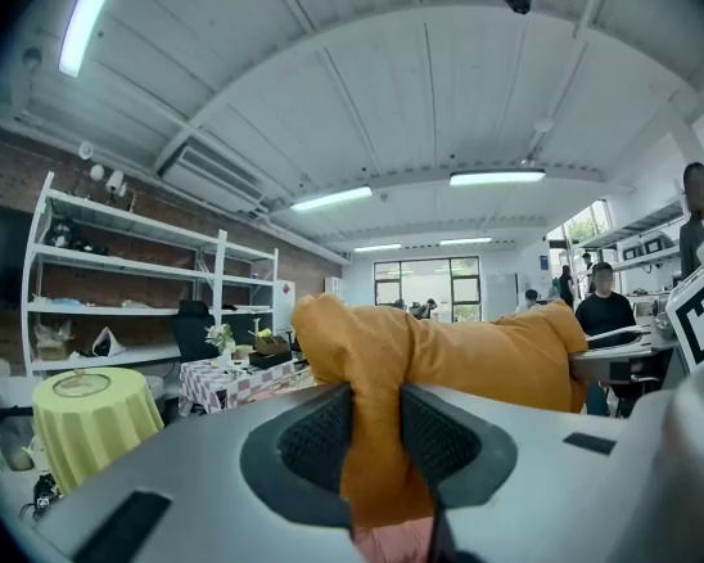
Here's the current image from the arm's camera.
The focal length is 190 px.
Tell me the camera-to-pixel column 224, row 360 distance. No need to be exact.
Approx. 1.2m
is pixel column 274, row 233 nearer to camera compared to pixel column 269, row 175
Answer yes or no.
No
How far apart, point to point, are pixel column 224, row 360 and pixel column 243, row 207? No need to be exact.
Approx. 2.4m
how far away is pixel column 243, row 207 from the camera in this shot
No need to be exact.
Approx. 2.8m
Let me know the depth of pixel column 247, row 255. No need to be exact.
Approx. 2.8m
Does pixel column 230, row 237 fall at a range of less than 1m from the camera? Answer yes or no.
No
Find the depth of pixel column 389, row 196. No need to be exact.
Approx. 3.2m
